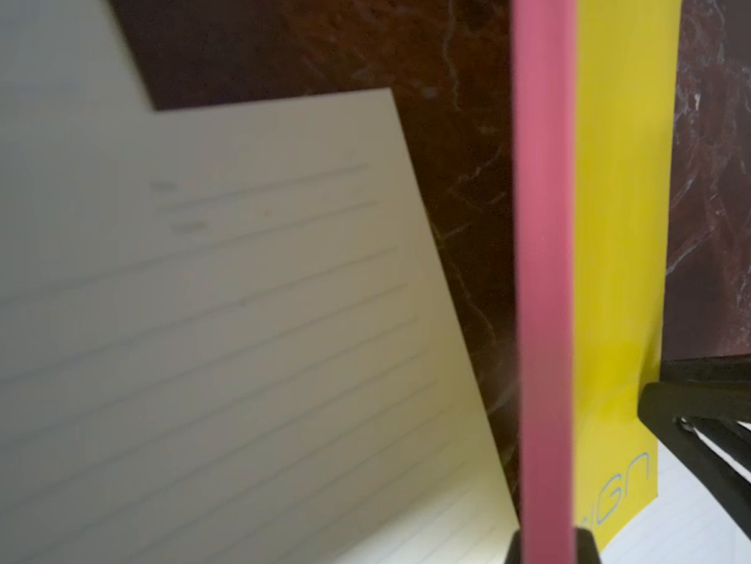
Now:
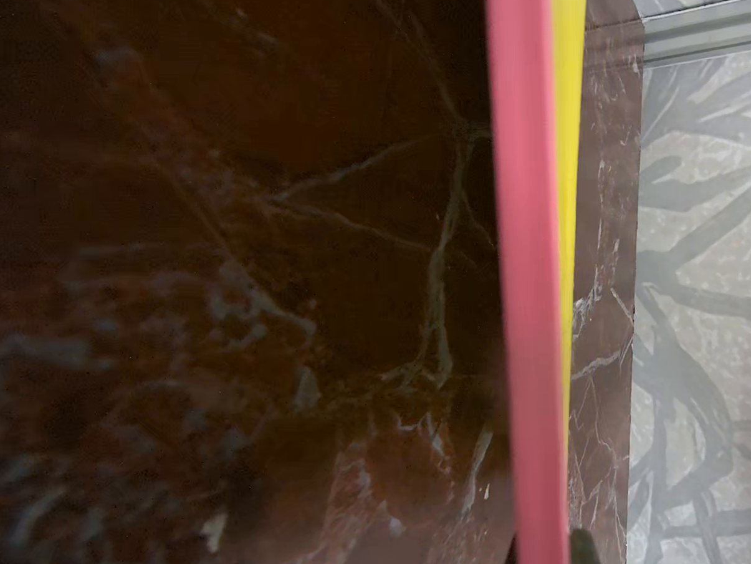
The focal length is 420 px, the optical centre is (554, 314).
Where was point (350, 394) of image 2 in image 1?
[732, 69]
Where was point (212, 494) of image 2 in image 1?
[698, 81]
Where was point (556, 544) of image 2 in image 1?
moved
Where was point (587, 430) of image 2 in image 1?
out of view
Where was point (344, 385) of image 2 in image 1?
[731, 62]
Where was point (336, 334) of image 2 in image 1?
[730, 29]
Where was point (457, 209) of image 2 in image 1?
out of view
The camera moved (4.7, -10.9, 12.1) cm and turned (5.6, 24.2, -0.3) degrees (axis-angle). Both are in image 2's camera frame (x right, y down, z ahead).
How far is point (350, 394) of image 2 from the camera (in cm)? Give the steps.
Match in image 1: (732, 69)
Lens distortion: small, but non-square pixels can throw off triangulation
Depth ≈ 10.9 cm
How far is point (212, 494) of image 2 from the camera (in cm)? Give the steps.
Match in image 1: (698, 81)
Lens distortion: small, but non-square pixels can throw off triangulation
Depth ≈ 8.1 cm
